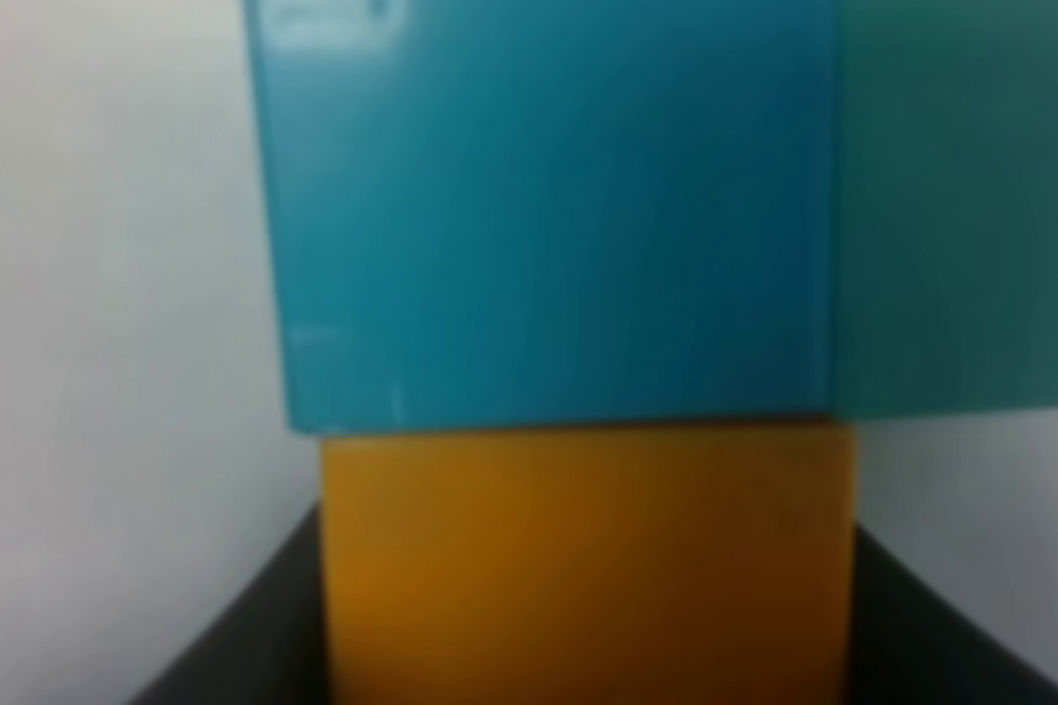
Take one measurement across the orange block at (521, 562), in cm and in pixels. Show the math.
Actual size ≈ 4.3 cm
Edges: (322, 562), (851, 562)
Size in the image = 851 − 322 = 529 px
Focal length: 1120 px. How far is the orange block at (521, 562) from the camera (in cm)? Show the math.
Distance = focal length × actual size / size in the image = 1120 × 4.3 / 529 = 9.1 cm
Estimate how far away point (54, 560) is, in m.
0.127
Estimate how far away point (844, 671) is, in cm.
9.9
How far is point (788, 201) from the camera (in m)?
0.083
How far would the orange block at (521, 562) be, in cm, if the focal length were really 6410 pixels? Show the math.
Distance = focal length × actual size / size in the image = 6410 × 4.3 / 529 = 52.1 cm
